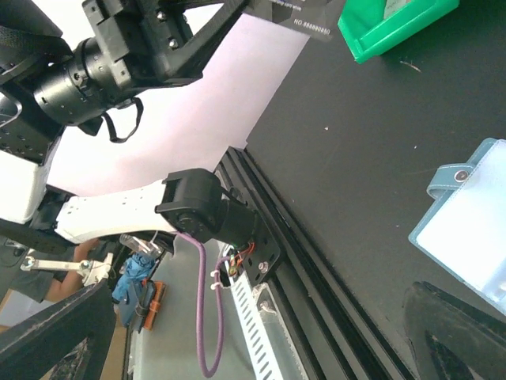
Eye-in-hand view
The green bin at <369, 35> is how far from the camera?
The green bin at <369, 35> sits about 14.6 inches away.
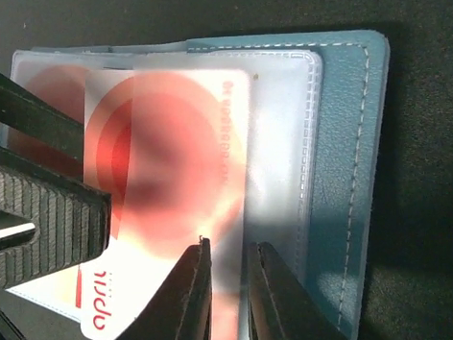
The card at <167, 130> is how far from the camera?
The card at <167, 130> sits about 4.0 inches away.
